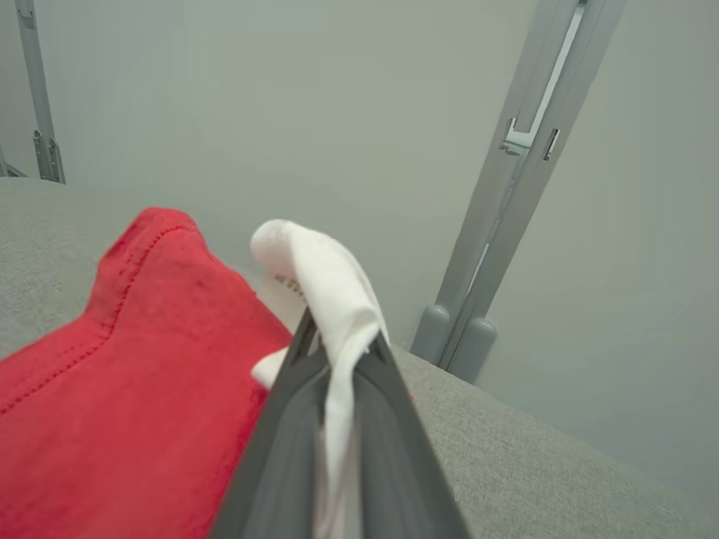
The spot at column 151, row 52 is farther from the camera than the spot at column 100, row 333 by 21.3 in.
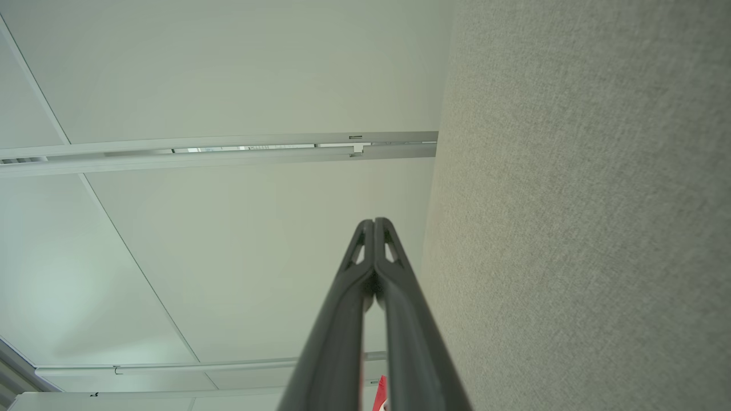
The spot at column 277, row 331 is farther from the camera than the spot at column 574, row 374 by 34.1 in.
